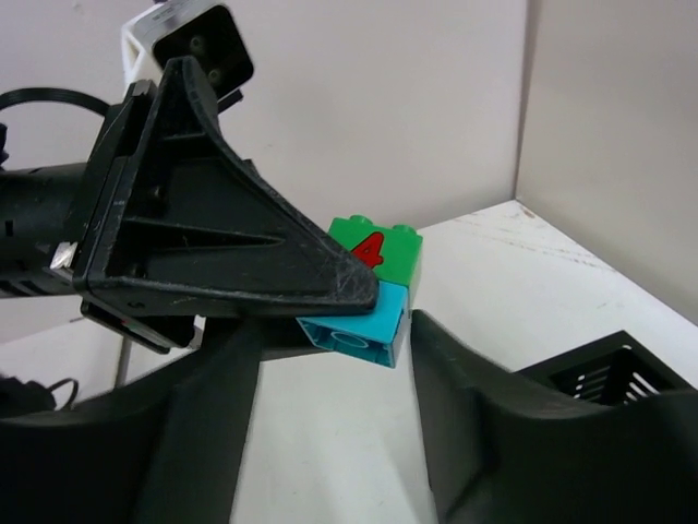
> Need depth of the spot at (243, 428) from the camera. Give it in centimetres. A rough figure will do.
Roughly 12 cm.
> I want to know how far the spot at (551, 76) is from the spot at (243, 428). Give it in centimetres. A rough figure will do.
Looks like 72 cm.
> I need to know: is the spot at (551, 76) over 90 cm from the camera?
no
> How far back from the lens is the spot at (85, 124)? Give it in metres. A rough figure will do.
Its depth is about 0.57 m.
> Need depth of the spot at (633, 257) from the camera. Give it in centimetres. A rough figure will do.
The depth is 60 cm.
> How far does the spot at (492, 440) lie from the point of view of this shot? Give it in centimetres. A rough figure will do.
6 cm or so.
